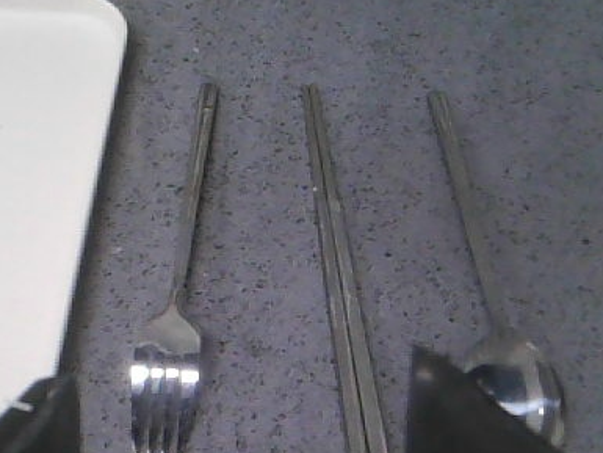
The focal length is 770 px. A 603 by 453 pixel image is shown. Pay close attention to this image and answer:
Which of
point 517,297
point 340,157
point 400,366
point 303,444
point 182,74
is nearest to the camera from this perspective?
point 303,444

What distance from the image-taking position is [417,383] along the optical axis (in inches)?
4.48

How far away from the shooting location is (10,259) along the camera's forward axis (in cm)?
30.7

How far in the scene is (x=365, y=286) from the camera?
314 mm

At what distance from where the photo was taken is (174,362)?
0.926ft

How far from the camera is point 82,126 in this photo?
13.90 inches

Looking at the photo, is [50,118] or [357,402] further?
[50,118]

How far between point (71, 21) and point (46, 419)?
339 millimetres

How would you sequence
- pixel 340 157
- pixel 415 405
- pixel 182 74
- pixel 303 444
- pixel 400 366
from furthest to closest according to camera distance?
pixel 182 74, pixel 340 157, pixel 400 366, pixel 303 444, pixel 415 405

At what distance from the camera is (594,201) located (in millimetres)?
348

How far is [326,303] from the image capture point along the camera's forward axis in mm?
307

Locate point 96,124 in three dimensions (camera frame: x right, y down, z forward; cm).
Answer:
(-9.6, -4.8, 35.4)

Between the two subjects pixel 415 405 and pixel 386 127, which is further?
pixel 386 127

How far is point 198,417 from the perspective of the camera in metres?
0.275

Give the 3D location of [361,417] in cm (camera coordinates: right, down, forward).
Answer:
(2.1, 6.8, 27.9)

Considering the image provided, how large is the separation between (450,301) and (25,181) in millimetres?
188

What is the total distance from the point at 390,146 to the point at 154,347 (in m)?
0.147

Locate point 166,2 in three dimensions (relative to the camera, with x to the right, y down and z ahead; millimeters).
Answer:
(-73, -122, 415)

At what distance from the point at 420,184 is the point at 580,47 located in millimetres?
131

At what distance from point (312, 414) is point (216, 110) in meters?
0.158

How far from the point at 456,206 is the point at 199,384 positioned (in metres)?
0.138

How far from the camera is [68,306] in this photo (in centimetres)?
28.3
